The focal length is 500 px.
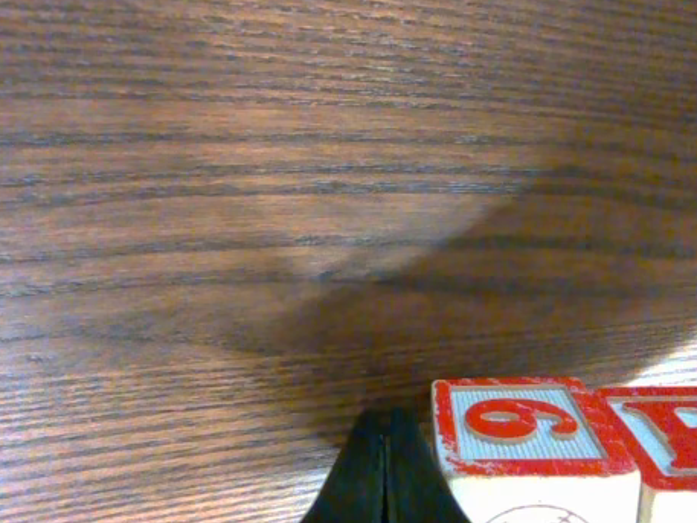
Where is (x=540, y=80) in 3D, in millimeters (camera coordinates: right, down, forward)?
(37, -35, 91)

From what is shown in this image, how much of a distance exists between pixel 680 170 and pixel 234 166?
9.6cm

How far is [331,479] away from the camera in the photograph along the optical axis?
6.9 centimetres

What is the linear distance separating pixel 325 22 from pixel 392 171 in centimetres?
2.7

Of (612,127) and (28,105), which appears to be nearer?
(28,105)

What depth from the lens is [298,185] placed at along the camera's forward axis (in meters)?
0.08

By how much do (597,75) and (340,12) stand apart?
0.05 m

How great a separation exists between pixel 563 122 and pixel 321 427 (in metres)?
0.08

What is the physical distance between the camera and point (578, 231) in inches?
3.97

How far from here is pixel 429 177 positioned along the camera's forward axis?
90mm

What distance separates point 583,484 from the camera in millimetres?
68

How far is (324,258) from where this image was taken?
0.288 ft

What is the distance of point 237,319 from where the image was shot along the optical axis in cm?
8.6

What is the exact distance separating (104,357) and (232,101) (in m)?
0.04

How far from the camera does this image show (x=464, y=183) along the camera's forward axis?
0.09 m

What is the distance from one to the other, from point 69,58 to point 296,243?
42mm

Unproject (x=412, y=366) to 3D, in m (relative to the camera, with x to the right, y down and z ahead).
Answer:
(0.013, 0.021, 0.097)

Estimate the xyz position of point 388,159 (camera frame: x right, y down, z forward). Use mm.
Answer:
(7, -18, 87)

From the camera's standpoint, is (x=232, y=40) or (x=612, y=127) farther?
(x=612, y=127)

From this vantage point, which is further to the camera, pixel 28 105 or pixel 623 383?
pixel 623 383

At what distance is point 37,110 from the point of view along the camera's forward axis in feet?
0.24
